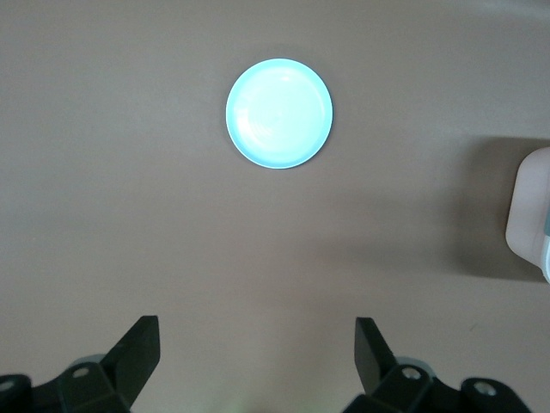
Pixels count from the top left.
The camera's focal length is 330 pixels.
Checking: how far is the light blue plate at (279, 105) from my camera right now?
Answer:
58.7 centimeters.
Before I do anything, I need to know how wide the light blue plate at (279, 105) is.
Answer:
18.5 centimeters.
